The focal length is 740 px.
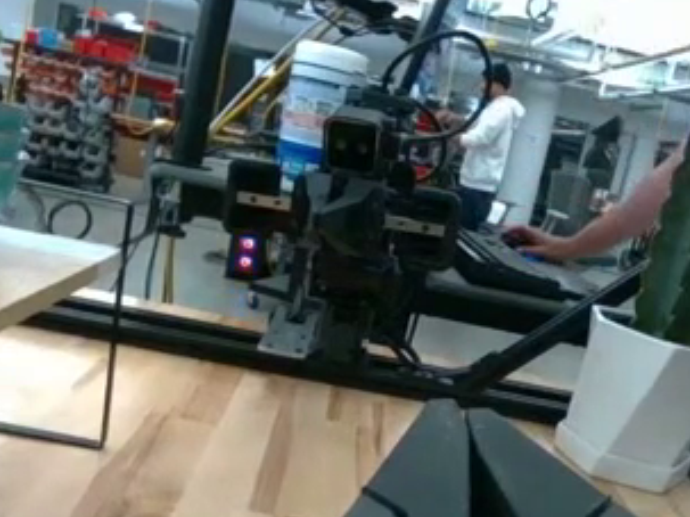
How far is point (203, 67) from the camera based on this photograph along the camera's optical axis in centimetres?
107.5

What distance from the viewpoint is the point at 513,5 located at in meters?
4.929

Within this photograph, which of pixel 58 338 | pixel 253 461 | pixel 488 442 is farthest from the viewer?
pixel 58 338

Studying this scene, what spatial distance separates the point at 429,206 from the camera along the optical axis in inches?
24.02

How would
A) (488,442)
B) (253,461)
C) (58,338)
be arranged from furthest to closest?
(58,338), (253,461), (488,442)

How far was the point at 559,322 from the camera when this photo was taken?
2.718 feet

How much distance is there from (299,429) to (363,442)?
61 mm

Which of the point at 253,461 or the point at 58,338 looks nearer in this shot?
the point at 253,461

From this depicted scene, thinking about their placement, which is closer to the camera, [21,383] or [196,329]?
[21,383]

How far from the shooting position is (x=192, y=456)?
0.597 meters

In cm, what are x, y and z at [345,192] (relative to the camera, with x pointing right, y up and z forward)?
(0.1, 5.0, 57.4)

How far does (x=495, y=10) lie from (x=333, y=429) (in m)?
4.745

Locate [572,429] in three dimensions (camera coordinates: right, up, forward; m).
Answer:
(0.252, -0.189, 0.788)

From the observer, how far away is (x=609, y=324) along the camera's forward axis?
2.473 feet

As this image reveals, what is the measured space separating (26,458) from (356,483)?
25.0 cm

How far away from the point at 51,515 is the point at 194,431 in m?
0.186

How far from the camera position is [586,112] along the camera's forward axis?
4.880 m

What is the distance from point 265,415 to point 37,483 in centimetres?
24.6

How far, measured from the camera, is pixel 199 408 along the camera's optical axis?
0.699 m

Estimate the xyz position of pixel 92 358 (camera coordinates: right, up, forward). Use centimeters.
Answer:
(-26.2, -10.6, 78.6)

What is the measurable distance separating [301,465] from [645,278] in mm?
410

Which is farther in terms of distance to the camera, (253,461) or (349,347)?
(349,347)

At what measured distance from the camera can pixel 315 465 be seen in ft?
2.039
